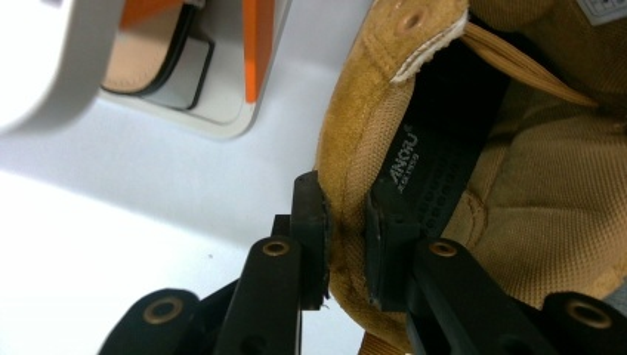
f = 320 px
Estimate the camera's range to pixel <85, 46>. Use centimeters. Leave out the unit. 6.3
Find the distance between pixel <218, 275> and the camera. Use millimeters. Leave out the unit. 248
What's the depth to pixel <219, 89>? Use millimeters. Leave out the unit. 222
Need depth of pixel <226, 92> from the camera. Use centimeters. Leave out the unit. 22.2
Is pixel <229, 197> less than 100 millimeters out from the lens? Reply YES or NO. NO
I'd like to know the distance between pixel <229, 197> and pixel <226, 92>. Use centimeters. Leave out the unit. 7.6
